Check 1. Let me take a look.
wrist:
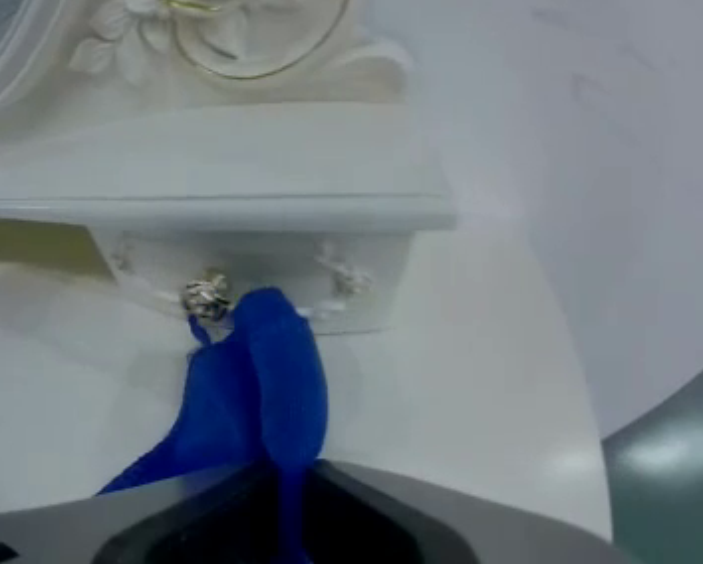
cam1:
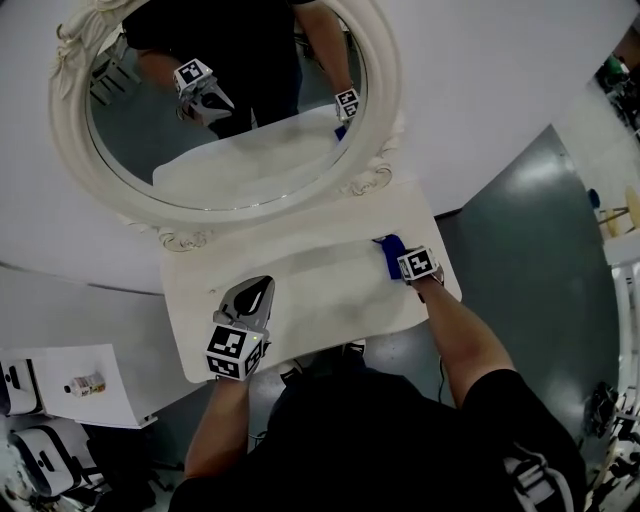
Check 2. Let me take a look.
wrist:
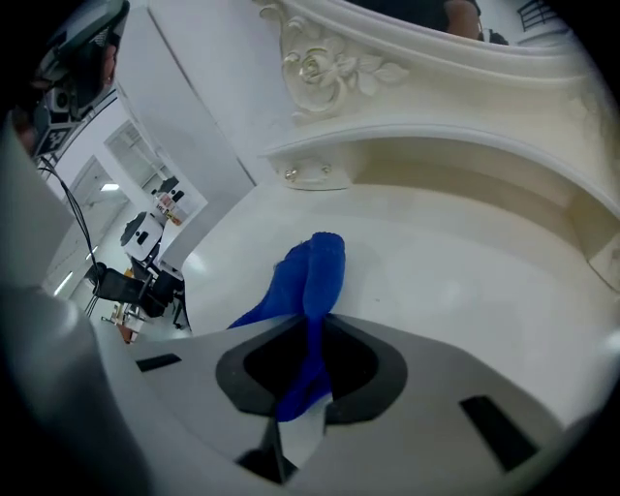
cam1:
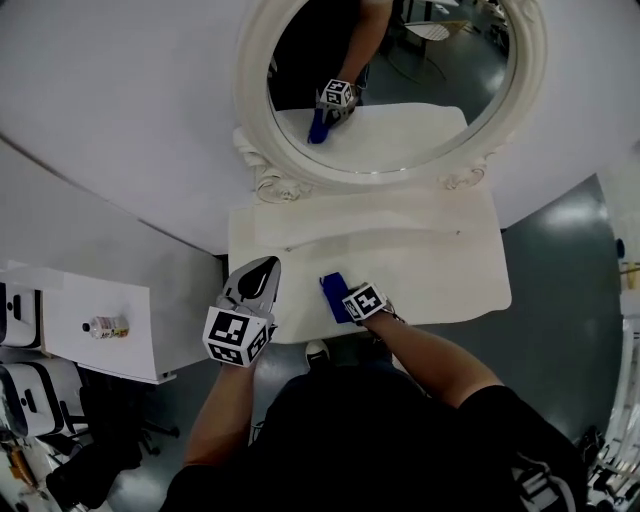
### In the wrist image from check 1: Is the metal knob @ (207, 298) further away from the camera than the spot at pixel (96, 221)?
yes

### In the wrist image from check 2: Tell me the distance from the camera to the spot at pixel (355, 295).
12.9 centimeters

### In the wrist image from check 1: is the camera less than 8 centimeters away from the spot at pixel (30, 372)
no

